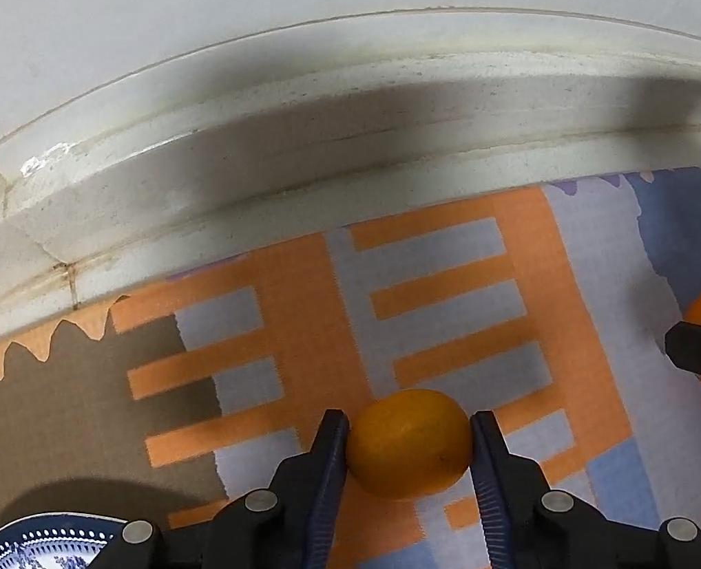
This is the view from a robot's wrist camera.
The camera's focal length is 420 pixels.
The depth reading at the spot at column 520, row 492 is 0.075 meters.
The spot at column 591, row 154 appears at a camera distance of 0.163 meters.
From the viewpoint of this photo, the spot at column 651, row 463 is 0.117 meters away.
